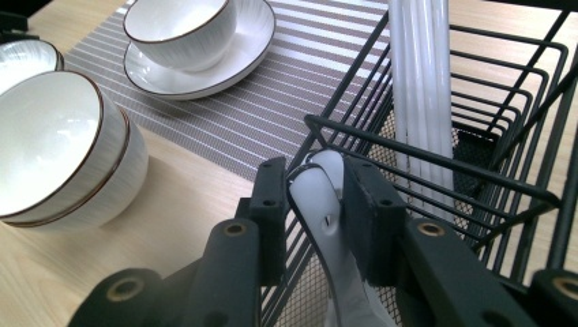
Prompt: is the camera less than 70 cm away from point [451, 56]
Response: Yes.

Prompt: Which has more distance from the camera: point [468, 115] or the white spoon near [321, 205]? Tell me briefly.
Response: The farther one is point [468, 115].

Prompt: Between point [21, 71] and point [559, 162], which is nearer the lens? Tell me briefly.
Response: point [559, 162]

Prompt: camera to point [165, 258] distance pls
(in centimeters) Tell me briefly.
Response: Point [165, 258] sits about 24.2 cm away.

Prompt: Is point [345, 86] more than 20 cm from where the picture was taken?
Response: No.

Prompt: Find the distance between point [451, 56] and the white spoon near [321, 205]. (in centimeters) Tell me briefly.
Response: That's roughly 28.5 cm.

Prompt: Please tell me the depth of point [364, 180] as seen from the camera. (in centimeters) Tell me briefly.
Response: The depth is 8.6 cm.

